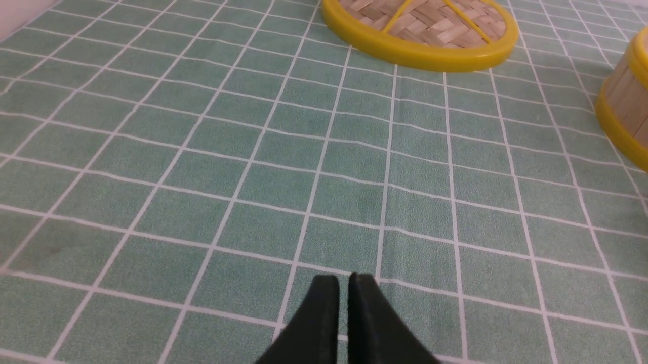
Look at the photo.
Query: What distance is the green checked cloth at (354, 192) from the camera at? In mm, please. Just the number.
Result: 310
Query: How far into the scene is point (403, 82), counting from the camera? In mm, please. Just the number.
Result: 424
Query: Which object lies further away from the lens, point (380, 168) or point (91, 300)?
Result: point (380, 168)
Query: Estimate the depth separation of point (537, 63) relative to point (245, 288). In mm, please. Just the number.
Result: 241
Query: Point (34, 235) is how far from the camera? In mm, please. Just the number.
Result: 252
Query: Is distance camera to point (184, 159) smaller than 770 millimetres?
Result: yes
